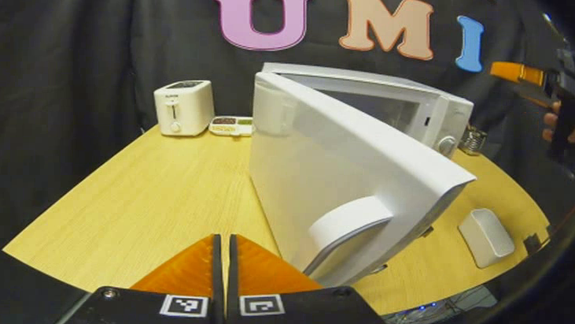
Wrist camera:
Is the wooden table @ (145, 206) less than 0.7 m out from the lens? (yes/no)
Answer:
Yes
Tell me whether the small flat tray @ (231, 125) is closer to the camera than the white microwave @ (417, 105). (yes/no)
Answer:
No
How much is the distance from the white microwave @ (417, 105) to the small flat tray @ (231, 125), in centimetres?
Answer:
48.0 cm
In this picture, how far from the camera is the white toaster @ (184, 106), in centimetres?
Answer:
56.9 cm
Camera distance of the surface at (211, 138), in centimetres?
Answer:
63.6 cm
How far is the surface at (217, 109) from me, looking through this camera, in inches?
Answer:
32.0 in
